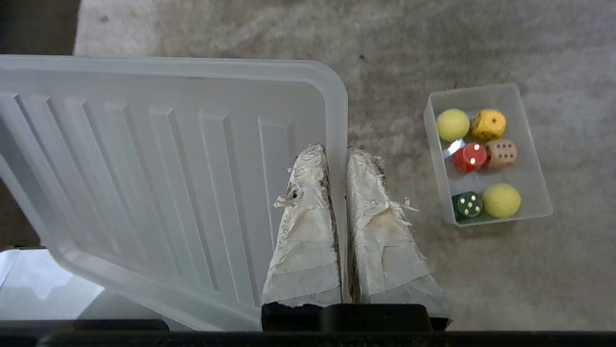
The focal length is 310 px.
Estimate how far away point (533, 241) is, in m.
0.629
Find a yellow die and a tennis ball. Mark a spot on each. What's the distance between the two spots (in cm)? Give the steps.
Yellow die: at (488, 125), depth ≈ 62.5 cm
Tennis ball: at (453, 125), depth ≈ 62.4 cm
Offset across the image ≈ 7.2 cm
Depth offset = 62.5 - 62.4 = 0.1 cm
Total distance = √(offset across the image² + depth offset²) = √(7.2² + 0.1²) = 7.2 cm
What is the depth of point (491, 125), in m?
0.624
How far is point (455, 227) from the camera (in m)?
0.642
